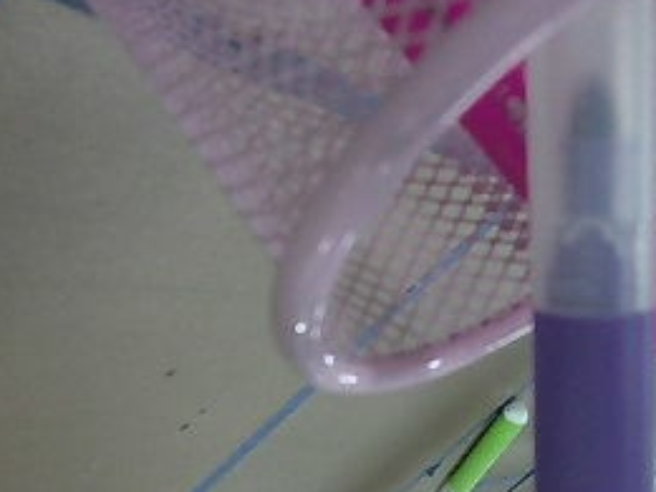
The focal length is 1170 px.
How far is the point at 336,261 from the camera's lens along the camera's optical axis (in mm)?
121

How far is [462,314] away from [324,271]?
5.9 centimetres

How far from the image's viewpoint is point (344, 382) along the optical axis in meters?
0.149

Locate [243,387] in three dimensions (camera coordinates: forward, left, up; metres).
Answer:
(0.415, 0.029, -0.049)

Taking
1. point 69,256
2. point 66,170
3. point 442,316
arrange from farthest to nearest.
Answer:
point 69,256
point 66,170
point 442,316

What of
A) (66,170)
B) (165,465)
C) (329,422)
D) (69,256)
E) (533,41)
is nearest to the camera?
(533,41)

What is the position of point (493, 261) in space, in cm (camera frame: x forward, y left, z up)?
(18.0, -2.5, -0.2)

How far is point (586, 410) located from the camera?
0.423ft

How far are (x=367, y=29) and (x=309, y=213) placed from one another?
1.9cm

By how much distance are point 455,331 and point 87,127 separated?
11.0 centimetres

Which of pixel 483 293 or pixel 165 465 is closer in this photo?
pixel 483 293

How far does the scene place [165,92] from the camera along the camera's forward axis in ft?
0.460

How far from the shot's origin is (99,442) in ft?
1.257

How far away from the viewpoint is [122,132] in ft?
0.857

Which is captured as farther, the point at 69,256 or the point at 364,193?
the point at 69,256

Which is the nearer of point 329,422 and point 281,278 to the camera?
point 281,278

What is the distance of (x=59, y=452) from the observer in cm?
37.1

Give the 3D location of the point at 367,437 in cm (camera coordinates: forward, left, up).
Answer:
(55.6, -1.8, -9.1)

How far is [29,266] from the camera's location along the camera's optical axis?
282 mm

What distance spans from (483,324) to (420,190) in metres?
0.022

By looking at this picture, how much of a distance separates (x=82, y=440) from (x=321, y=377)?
0.246 meters

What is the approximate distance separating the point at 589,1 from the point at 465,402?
0.516m

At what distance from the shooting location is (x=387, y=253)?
6.84 inches
